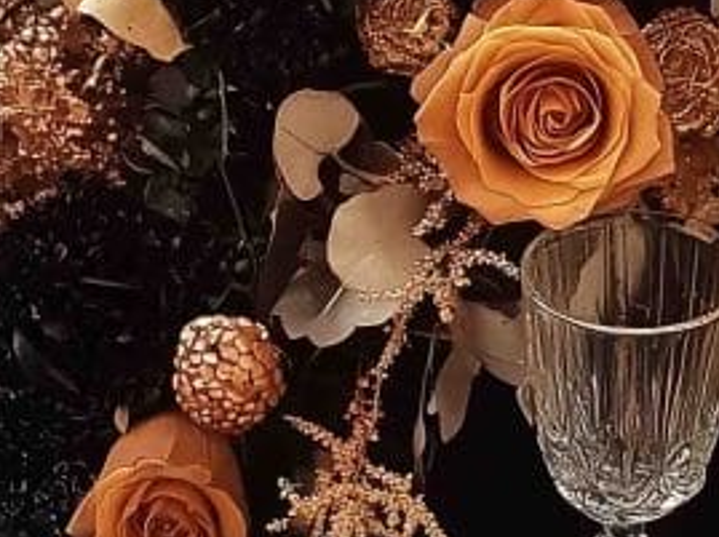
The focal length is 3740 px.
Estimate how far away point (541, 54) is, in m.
1.087
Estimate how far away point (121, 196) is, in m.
1.186
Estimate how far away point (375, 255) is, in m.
1.135
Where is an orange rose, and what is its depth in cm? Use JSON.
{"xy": [543, 108], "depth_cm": 108.9}
